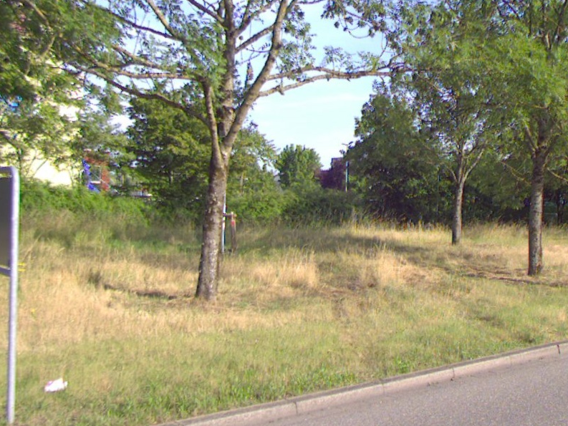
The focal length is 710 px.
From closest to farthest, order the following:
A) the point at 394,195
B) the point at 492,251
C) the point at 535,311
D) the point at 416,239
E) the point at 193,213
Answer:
the point at 535,311
the point at 492,251
the point at 416,239
the point at 193,213
the point at 394,195

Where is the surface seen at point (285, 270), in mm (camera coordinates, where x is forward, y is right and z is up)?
(13950, 39, -1092)

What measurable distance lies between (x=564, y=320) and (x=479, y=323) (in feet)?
3.89

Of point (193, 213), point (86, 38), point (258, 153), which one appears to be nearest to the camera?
point (86, 38)

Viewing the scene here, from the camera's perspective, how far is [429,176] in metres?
38.2

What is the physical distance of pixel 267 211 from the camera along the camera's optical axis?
3407cm

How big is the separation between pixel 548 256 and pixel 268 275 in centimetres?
946

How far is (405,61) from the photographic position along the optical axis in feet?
37.3

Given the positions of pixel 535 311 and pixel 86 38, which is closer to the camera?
pixel 86 38

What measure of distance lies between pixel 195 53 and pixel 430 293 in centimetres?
613

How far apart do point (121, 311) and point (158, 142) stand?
21500 millimetres

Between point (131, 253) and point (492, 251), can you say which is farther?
point (492, 251)

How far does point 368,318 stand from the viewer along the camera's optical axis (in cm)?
1006

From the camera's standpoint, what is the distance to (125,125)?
32.2 metres

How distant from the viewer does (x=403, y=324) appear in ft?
29.9

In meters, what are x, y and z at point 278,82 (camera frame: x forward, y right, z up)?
(11.73, -0.08, 2.07)

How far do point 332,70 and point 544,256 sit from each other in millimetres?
11164

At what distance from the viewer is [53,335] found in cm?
806

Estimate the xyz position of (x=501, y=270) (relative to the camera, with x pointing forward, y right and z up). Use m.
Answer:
(17.74, 5.53, -1.39)

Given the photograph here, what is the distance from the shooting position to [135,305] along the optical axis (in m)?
10.9

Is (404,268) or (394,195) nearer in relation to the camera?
(404,268)

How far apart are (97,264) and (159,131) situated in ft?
56.8

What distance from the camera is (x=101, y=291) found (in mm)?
11976
